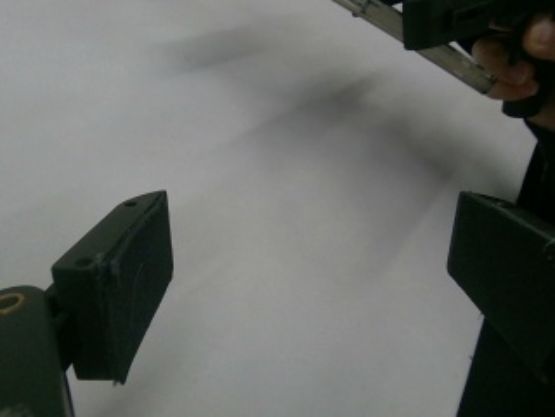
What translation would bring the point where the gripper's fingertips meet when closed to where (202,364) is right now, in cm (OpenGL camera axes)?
(-3.8, -5.4, -3.5)

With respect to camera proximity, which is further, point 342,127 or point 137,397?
point 342,127

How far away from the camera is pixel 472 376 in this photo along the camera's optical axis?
215 mm

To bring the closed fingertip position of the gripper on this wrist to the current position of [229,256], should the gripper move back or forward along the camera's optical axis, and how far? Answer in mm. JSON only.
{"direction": "forward", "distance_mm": 65}

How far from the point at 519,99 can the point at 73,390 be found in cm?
30.3

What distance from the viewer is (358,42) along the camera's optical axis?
357 mm

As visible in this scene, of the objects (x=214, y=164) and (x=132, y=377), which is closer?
(x=132, y=377)

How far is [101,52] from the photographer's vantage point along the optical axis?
202 millimetres

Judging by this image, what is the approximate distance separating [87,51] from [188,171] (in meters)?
0.086

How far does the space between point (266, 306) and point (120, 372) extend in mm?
110

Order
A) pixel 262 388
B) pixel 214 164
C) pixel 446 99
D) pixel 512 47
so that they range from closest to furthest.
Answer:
pixel 262 388
pixel 214 164
pixel 512 47
pixel 446 99

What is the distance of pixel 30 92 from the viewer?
0.559 ft

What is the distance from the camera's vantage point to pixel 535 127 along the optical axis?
29.4 cm

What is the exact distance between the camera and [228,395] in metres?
0.147

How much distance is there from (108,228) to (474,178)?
33.1 cm

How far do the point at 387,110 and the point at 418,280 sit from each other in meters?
0.153

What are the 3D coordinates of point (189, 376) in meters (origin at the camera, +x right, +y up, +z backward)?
(-0.034, -0.064, -0.144)

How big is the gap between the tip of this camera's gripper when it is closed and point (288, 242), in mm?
87

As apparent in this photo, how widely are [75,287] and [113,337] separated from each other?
12 millimetres

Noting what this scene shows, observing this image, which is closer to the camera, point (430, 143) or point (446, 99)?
point (430, 143)

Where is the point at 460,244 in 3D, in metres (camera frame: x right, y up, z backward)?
(0.048, -0.009, -0.098)

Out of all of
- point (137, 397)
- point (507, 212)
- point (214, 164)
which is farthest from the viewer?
point (214, 164)

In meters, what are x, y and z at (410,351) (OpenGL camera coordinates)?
(0.071, -0.077, -0.203)

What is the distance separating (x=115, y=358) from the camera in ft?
0.218

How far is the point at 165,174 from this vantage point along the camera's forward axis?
0.183 metres

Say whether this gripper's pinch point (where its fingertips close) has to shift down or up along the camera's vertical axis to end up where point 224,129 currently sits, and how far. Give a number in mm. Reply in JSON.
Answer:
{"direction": "up", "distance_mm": 53}

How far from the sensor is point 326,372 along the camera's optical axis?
0.567 feet
